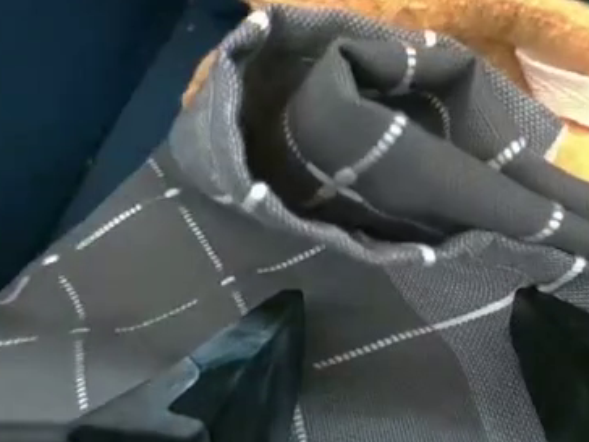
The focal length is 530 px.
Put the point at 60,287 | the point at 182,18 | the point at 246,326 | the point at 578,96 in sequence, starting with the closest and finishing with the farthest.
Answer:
the point at 246,326 → the point at 578,96 → the point at 60,287 → the point at 182,18

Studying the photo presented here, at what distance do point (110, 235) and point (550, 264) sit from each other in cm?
11.5

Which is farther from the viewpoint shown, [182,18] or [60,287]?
[182,18]

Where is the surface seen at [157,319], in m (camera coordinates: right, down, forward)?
(-0.034, 0.025, 0.138)

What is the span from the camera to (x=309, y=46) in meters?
0.108

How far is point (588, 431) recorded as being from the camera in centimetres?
7.2

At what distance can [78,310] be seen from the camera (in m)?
0.147

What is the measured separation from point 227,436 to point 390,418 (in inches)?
1.88

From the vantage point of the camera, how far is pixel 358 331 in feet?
0.367

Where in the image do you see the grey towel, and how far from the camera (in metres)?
[381, 264], 0.112 metres

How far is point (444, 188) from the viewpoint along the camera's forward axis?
0.332 feet

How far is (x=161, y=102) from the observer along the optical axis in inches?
7.68

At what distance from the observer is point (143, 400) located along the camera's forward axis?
63 millimetres

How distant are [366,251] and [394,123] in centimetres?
2.8

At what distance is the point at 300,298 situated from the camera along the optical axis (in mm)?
98

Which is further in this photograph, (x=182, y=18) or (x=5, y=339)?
(x=182, y=18)

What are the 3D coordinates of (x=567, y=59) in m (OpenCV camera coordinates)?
(0.060, -0.036, 0.109)

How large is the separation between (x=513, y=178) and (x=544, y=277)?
2.1 centimetres
